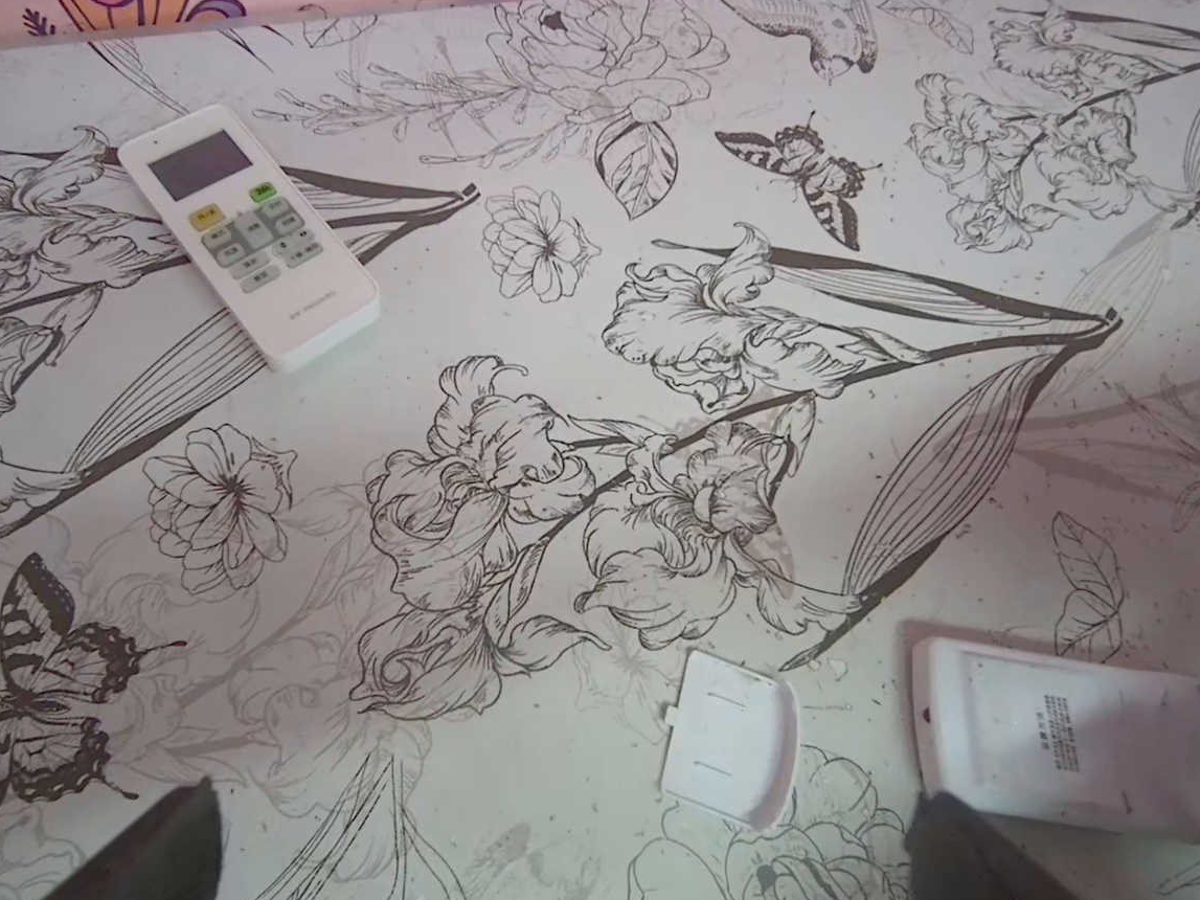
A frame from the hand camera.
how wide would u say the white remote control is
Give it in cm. 5.2 centimeters
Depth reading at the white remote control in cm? 30.2 centimeters
